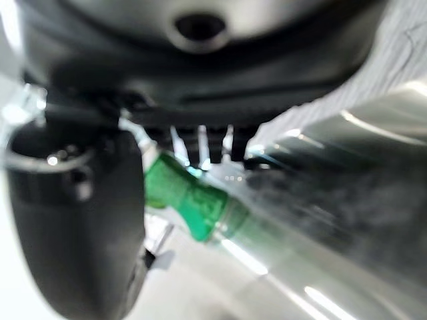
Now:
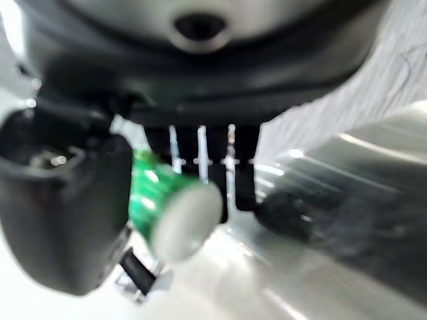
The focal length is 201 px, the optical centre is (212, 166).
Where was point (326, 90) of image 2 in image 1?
on the gripper
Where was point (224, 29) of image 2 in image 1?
on the gripper
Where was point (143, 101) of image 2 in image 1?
on the gripper
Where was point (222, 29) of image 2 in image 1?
on the gripper
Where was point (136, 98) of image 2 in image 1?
on the gripper
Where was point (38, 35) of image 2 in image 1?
on the gripper
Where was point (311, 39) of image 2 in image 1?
on the gripper
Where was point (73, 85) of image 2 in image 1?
on the gripper
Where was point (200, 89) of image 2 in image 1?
on the gripper
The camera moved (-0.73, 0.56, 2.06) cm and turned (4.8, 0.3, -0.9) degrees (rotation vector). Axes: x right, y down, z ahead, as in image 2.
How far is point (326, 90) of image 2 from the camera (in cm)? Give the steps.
Same point in image 1: it moves with the camera, so can't triangulate
Depth by eye ≈ 8.8 cm
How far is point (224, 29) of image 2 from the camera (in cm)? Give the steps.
Same point in image 1: it moves with the camera, so can't triangulate
Depth by eye ≈ 6.2 cm
